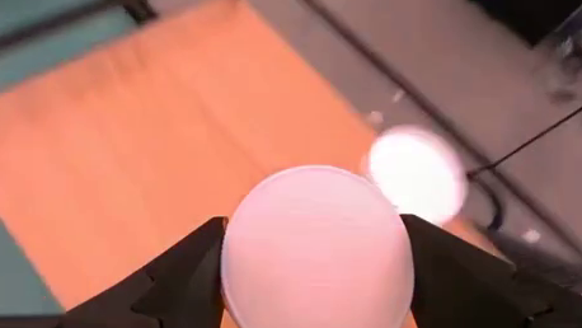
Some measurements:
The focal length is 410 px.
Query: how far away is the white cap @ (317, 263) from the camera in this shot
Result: 0.09 m
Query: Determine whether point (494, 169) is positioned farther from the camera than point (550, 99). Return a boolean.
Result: False
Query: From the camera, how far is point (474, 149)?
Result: 1.65 m
